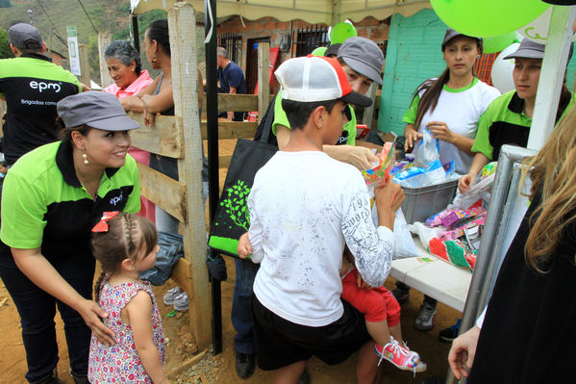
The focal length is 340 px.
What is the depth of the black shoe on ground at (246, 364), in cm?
246.3
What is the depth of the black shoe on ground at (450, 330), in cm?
291.2
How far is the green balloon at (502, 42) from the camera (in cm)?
339.1
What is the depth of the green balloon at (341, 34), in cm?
457.4
